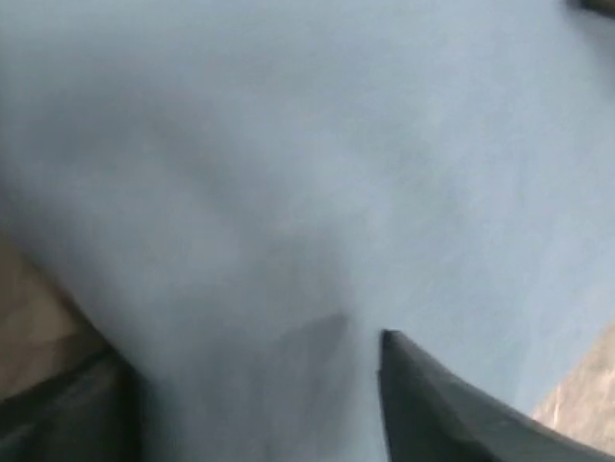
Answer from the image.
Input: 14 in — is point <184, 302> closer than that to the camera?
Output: Yes
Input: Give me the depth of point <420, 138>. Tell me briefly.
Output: Point <420, 138> lies at roughly 7.6 in from the camera.
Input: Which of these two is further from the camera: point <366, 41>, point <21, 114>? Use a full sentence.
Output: In terms of distance to the camera, between point <366, 41> and point <21, 114> the larger belongs to point <366, 41>.
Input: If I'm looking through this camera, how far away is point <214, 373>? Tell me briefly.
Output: In camera coordinates, point <214, 373> has a depth of 6.0 in.
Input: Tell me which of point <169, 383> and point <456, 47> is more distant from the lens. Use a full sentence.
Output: Of point <169, 383> and point <456, 47>, the one with the larger depth is point <456, 47>.
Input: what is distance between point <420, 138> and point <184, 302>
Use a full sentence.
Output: The real-world distance between point <420, 138> and point <184, 302> is approximately 3.7 in.
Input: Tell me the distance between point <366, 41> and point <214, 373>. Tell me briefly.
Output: The estimated distance from point <214, 373> to point <366, 41> is 4.0 in.
